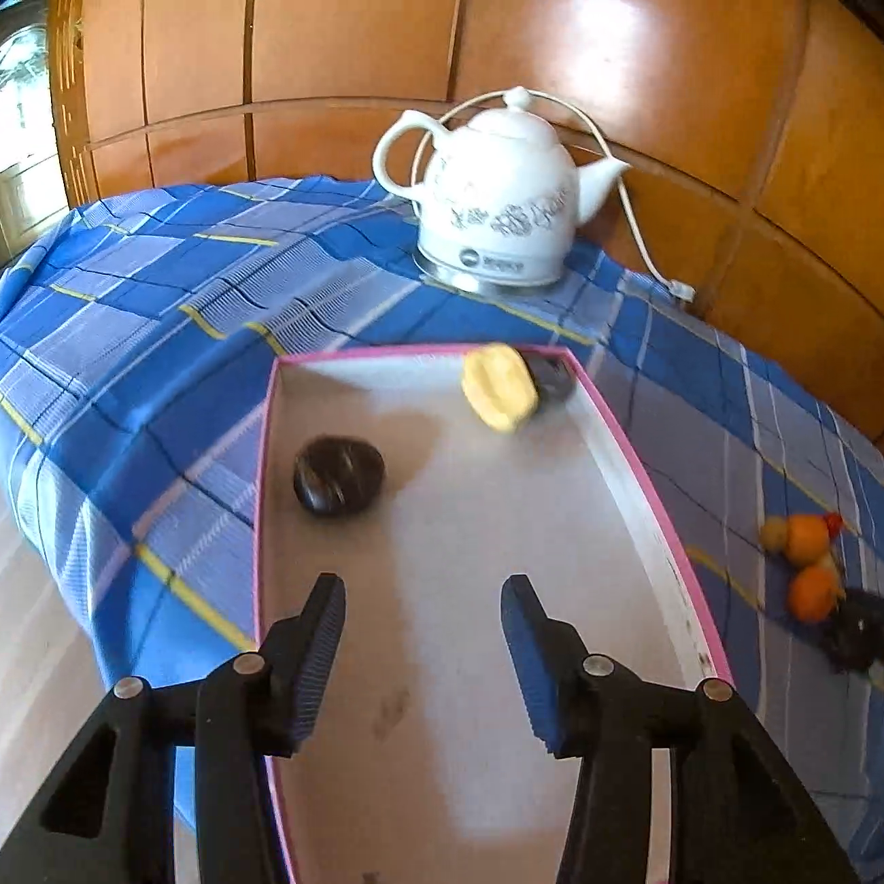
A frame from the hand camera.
1. Give me the width of the dark round fruit, please.
4.3 centimetres
2. please estimate depth for the pink-rimmed tray
19.9 centimetres
3. Estimate how far from the lens the dark round fruit is.
18.7 centimetres
4. Please compute the straight-line distance between the dark round fruit located at (340,477) and the pink-rimmed tray located at (642,477).
15.4 centimetres
